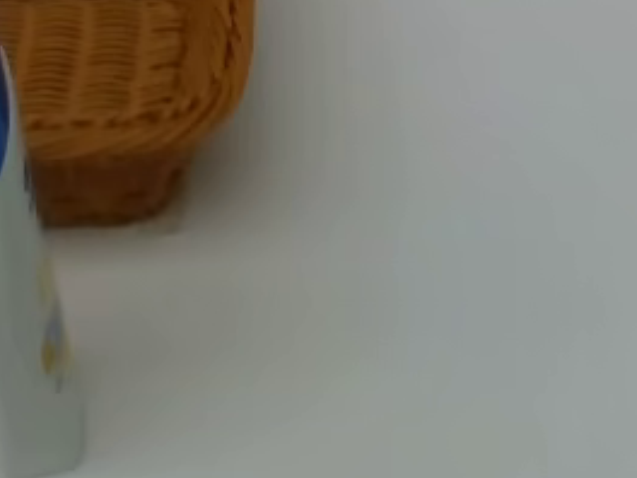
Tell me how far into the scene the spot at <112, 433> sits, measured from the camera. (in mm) Its depth is about 473 millimetres.
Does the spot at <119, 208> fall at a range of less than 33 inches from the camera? yes
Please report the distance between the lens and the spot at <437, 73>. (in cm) Approximately 60.8 centimetres.
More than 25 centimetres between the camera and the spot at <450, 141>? yes
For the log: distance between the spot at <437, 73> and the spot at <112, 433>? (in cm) Estimated: 22.0 centimetres.
